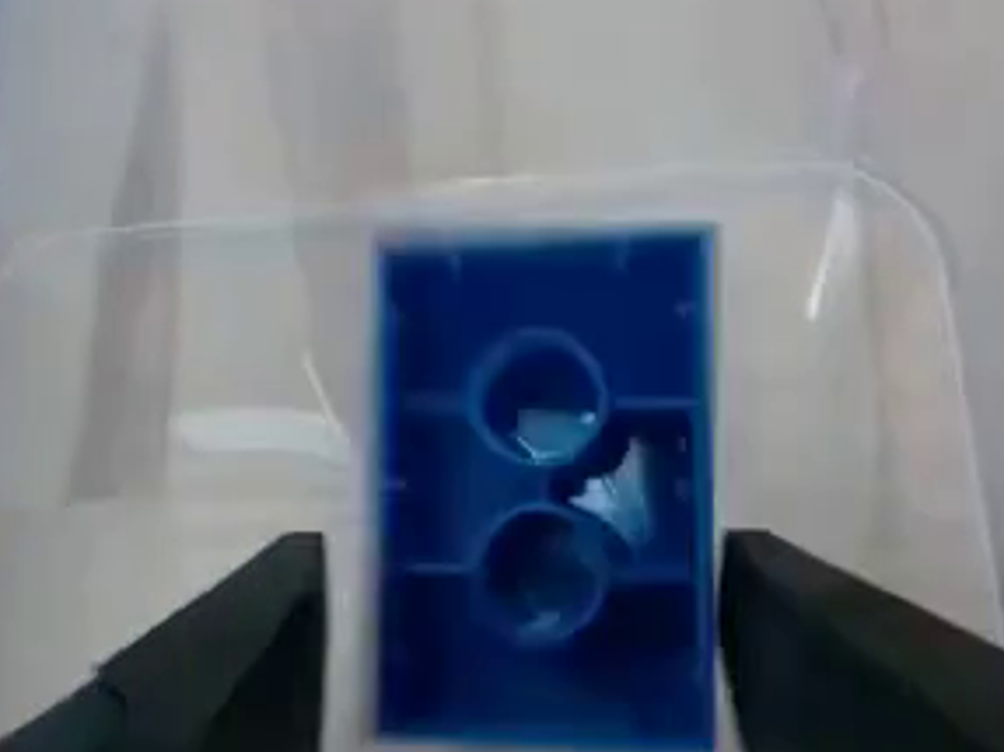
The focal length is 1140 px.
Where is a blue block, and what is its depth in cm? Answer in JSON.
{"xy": [547, 494], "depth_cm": 11.1}
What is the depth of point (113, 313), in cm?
20.5
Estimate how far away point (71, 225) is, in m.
0.21
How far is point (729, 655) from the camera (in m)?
0.10
